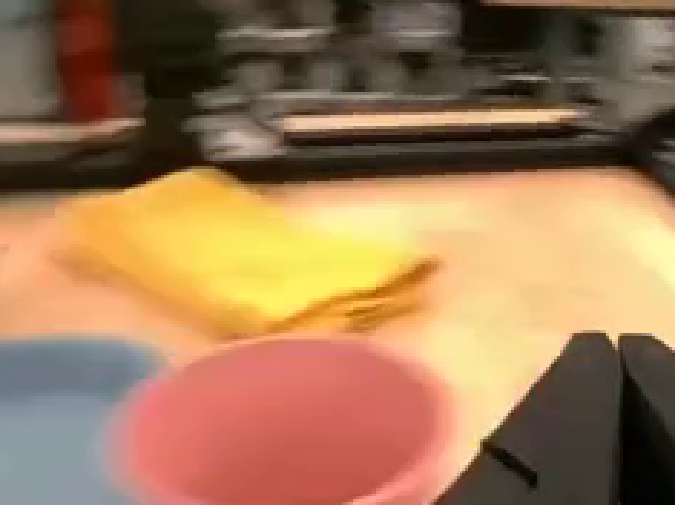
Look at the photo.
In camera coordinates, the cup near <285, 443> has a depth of 10 inches.
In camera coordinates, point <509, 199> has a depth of 26 inches.
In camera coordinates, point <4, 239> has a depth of 24 inches.
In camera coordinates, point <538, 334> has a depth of 19 inches.
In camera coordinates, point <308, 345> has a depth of 10 inches.
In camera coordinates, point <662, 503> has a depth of 3 inches.
